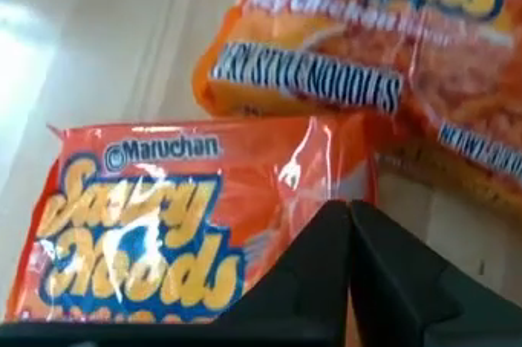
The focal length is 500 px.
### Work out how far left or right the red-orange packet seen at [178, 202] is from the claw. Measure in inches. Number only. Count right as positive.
-2.0

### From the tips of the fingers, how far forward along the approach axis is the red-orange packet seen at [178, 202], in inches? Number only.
1.6

